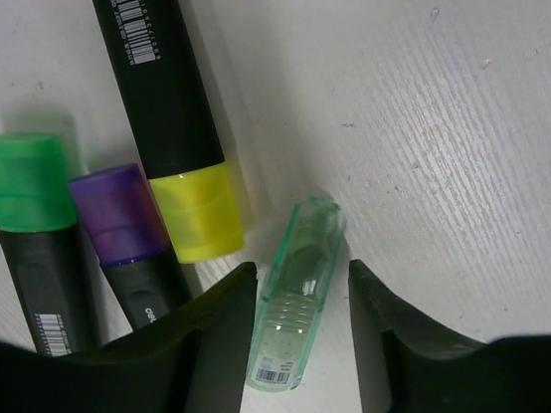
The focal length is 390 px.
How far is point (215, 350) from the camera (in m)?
0.086
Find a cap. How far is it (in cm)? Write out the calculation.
Pixel: (120, 220)
Opposite edges: (100, 171), (137, 260)
Size in the image = √((137 − 100)² + (260 − 171)²) = 96 px
Physical size ≈ 3.3 cm
Distance from the camera = focal length × physical size / size in the image = 390 × 3.3 / 96 = 13.4 cm
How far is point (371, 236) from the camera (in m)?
0.152
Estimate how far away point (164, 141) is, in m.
0.126
